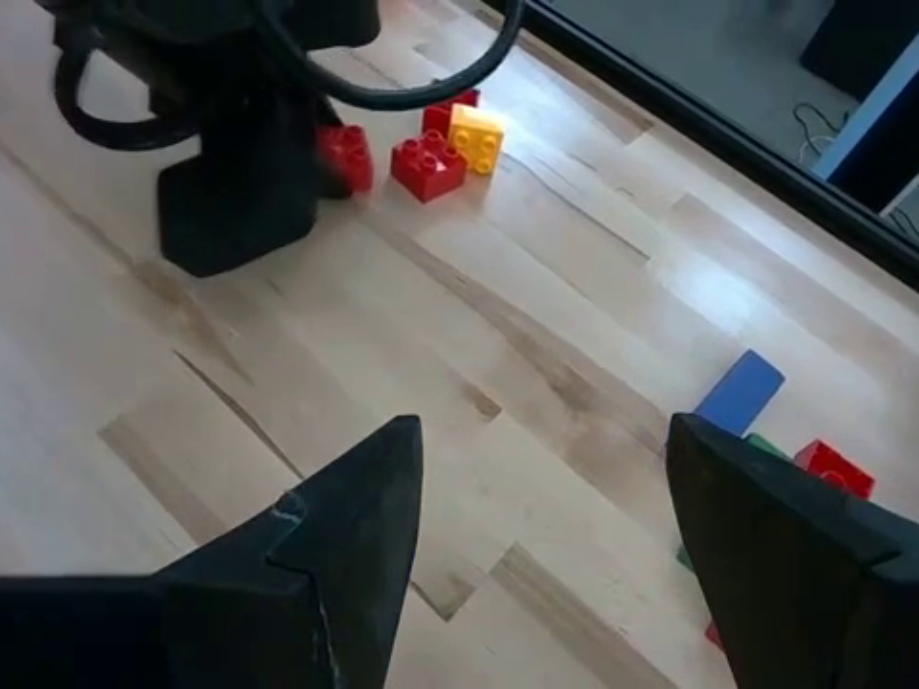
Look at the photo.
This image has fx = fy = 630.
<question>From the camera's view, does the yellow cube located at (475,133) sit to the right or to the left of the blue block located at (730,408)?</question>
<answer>left</answer>
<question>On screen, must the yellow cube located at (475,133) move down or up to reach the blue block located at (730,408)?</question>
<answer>down</answer>
